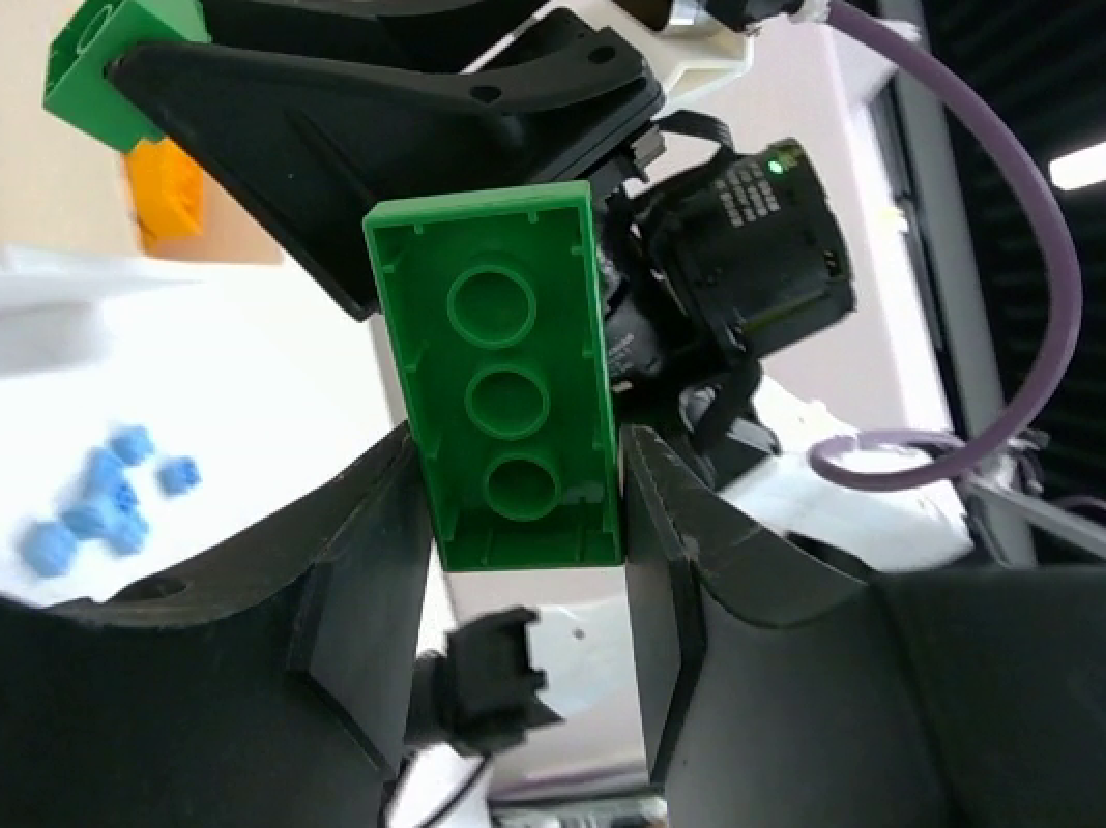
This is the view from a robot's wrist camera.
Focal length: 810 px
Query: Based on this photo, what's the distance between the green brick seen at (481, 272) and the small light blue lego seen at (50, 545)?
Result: About 29.2 centimetres
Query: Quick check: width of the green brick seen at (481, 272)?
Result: About 3.1 centimetres
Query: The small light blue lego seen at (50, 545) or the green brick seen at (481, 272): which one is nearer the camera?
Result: The green brick
